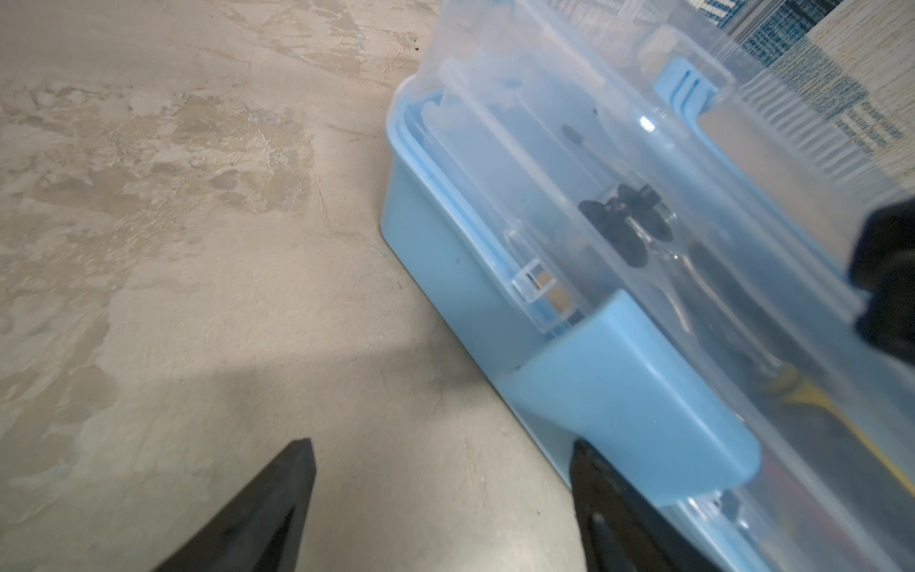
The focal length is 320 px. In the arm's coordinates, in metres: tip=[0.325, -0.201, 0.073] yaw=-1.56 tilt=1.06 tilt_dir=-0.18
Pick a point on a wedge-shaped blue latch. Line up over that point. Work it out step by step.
Wedge-shaped blue latch: pixel (618, 396)
Going straight down, the gripper lands at: (395, 473)
Gap right in the image ≈ 0.041 m
Gap up in the image ≈ 0.013 m
Image right, in the arm's axes = (cos(yaw), sin(yaw)) = (cos(-1.56), sin(-1.56)) = (0.011, -1.000)
Image up, in the arm's axes = (-sin(yaw), cos(yaw)) = (1.000, 0.011)
Move = gap right × image right + gap up × image up = 0.041 × (0.011, -1.000) + 0.013 × (1.000, 0.011) = (0.013, -0.041) m
Target = tip + move = (0.325, -0.201) + (0.013, -0.041) = (0.338, -0.242) m
Length of the move = √(0.013² + (-0.041)²) = 0.043 m
Lined up before moving (within 0.02 m)? 0.043 ≥ 0.02, so no
